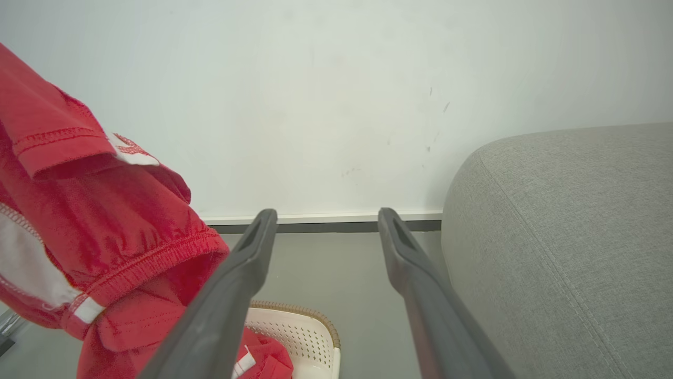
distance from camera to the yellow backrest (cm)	Yellow backrest not found.
basket position in the image	(310, 327)
